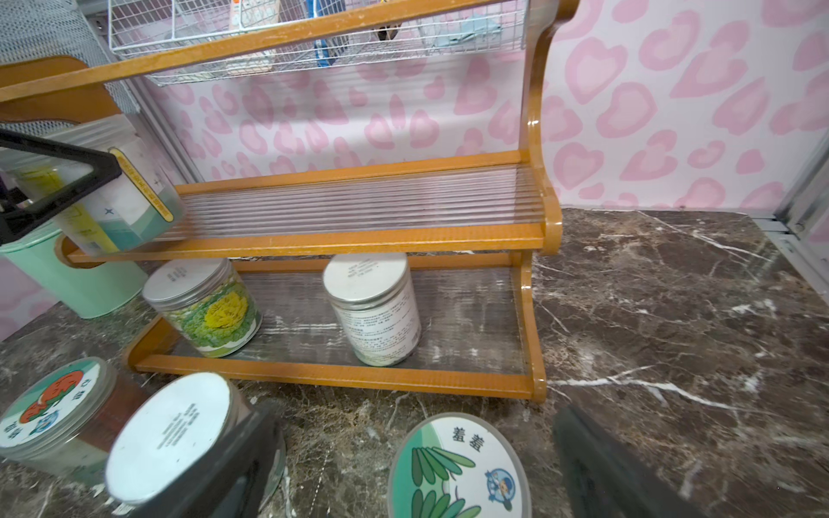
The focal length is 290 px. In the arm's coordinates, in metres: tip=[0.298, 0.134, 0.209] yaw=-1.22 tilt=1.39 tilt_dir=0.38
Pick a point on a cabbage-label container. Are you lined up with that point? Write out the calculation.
Cabbage-label container: pixel (206, 305)
Going straight down, the gripper lands: below the image
Error right in the image ≈ -0.249 m
Error up in the image ≈ 0.180 m
Image right, in the arm's axes = (cos(yaw), sin(yaw)) = (cos(-1.22), sin(-1.22)) = (0.344, -0.939)
Image up, in the arm's axes = (-sin(yaw), cos(yaw)) = (0.939, 0.344)
Move = error right × image right + error up × image up = -0.249 × (0.344, -0.939) + 0.180 × (0.939, 0.344) = (0.083, 0.296) m
Target = tip + move = (0.298, 0.134) + (0.083, 0.296) = (0.381, 0.430) m
Length of the move = √(0.083² + 0.296²) = 0.307 m
Lined up (within 0.02 m)? 0.307 ≥ 0.02, so no
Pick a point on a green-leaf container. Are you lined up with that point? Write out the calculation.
Green-leaf container: pixel (458, 471)
Going straight down, the gripper lands: below the image
Error right in the image ≈ 0.010 m
Error up in the image ≈ 0.025 m
Image right, in the arm's axes = (cos(yaw), sin(yaw)) = (cos(-1.22), sin(-1.22)) = (0.344, -0.939)
Image up, in the arm's axes = (-sin(yaw), cos(yaw)) = (0.939, 0.344)
Move = error right × image right + error up × image up = 0.010 × (0.344, -0.939) + 0.025 × (0.939, 0.344) = (0.027, -0.001) m
Target = tip + move = (0.298, 0.134) + (0.027, -0.001) = (0.325, 0.133) m
Length of the move = √(0.027² + (-0.001)²) = 0.027 m
Lined up (within 0.02 m)? 0.027 ≥ 0.02, so no
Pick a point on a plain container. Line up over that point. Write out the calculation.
Plain container: pixel (170, 434)
Going straight down, the gripper lands: below the image
Error right in the image ≈ -0.199 m
Error up in the image ≈ 0.050 m
Image right, in the arm's axes = (cos(yaw), sin(yaw)) = (cos(-1.22), sin(-1.22)) = (0.344, -0.939)
Image up, in the arm's axes = (-sin(yaw), cos(yaw)) = (0.939, 0.344)
Move = error right × image right + error up × image up = -0.199 × (0.344, -0.939) + 0.050 × (0.939, 0.344) = (-0.022, 0.204) m
Target = tip + move = (0.298, 0.134) + (-0.022, 0.204) = (0.276, 0.338) m
Length of the move = √((-0.022)² + 0.204²) = 0.205 m
Already lined up (within 0.02 m)? 0.205 ≥ 0.02, so no
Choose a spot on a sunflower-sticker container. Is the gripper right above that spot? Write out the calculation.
Sunflower-sticker container: pixel (111, 202)
Going straight down, the gripper lands: below the image
Error right in the image ≈ -0.229 m
Error up in the image ≈ 0.153 m
Image right, in the arm's axes = (cos(yaw), sin(yaw)) = (cos(-1.22), sin(-1.22)) = (0.344, -0.939)
Image up, in the arm's axes = (-sin(yaw), cos(yaw)) = (0.939, 0.344)
Move = error right × image right + error up × image up = -0.229 × (0.344, -0.939) + 0.153 × (0.939, 0.344) = (0.065, 0.268) m
Target = tip + move = (0.298, 0.134) + (0.065, 0.268) = (0.363, 0.402) m
Length of the move = √(0.065² + 0.268²) = 0.276 m
Lined up (within 0.02 m)? 0.276 ≥ 0.02, so no
